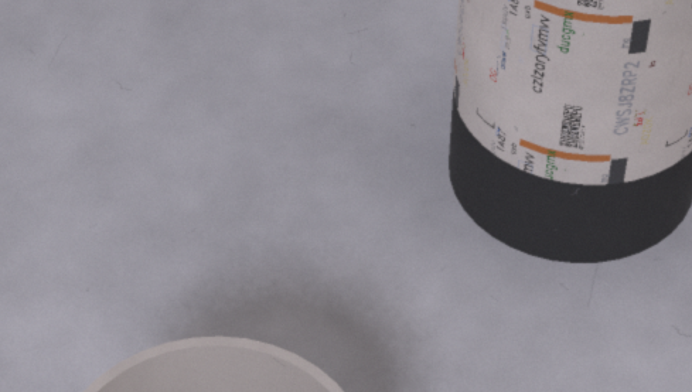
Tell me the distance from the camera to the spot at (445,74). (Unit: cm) 68.2 cm
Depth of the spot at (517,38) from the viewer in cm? 55.6 cm
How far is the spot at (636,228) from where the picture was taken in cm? 61.2 cm
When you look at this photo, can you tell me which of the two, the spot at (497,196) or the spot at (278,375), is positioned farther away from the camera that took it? the spot at (497,196)
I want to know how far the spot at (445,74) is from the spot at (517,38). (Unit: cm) 12.7 cm
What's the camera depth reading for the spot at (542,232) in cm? 61.2 cm
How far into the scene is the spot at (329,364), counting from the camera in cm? 59.1 cm
